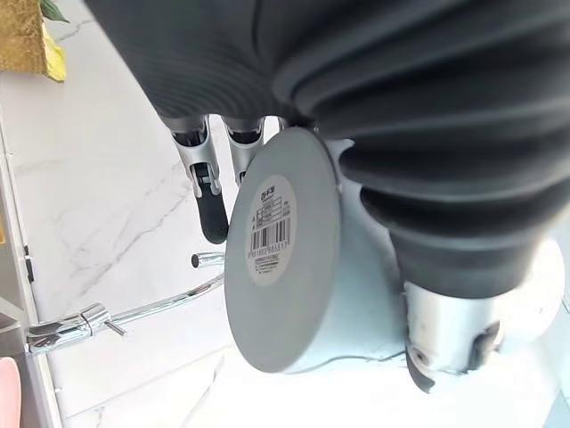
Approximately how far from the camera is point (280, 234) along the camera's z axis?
97mm

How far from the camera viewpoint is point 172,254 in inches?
22.22

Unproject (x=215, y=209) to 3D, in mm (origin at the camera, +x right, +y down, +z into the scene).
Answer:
(-44, -7, 151)

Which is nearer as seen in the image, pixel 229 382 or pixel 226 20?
pixel 226 20

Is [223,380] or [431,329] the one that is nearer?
[431,329]

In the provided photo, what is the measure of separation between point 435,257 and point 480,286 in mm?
14

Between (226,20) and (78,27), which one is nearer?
(226,20)

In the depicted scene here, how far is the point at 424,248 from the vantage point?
0.06 meters

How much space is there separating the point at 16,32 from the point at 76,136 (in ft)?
0.65

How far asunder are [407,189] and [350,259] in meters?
0.03

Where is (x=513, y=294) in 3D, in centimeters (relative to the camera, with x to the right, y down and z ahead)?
(5.6, 1.9, 6.9)

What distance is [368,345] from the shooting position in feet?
0.27

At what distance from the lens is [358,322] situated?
0.08 metres

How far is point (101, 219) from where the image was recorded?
51.9 cm

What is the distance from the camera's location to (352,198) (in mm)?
77

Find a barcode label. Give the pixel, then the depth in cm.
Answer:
(275,239), 9.9 cm

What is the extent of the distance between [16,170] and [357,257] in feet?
2.14

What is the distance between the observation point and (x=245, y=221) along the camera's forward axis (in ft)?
0.40
